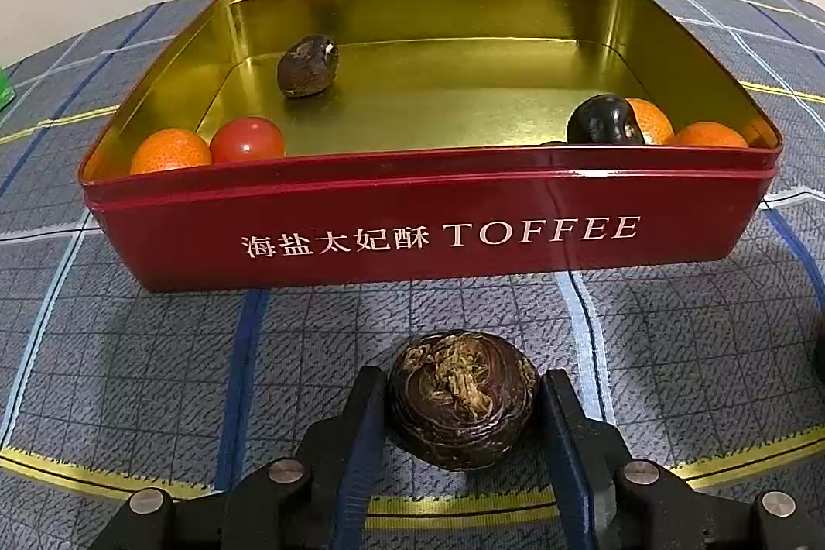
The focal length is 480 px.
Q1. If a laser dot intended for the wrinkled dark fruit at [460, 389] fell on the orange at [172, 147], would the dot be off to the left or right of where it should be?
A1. left

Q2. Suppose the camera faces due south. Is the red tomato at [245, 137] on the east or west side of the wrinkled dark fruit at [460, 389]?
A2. east

